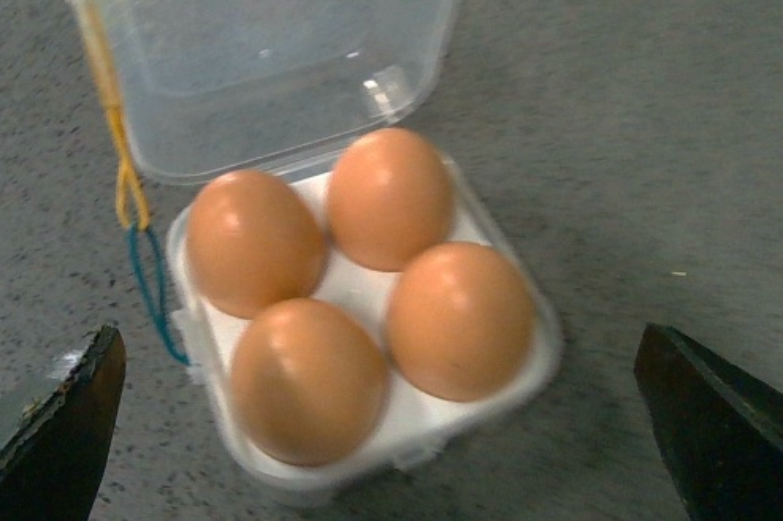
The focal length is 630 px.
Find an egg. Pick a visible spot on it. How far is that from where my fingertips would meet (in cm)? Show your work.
Where the fingertips would meet: at (367, 344), depth ≈ 10.0 cm
Egg: at (308, 372), depth ≈ 15.4 cm
Ahead = object depth - fingertip depth = 15.4 - 10.0 = 5.4 cm
Right of the fingertips ≈ -1.0 cm
Down from the fingertips ≈ 1.9 cm
Straight-line distance = √(ahead² + right² + down²) = √(5.4² + (-1.0)² + 1.9²) = 5.8 cm
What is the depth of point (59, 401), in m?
0.081
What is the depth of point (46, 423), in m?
0.078
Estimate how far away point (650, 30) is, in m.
0.331
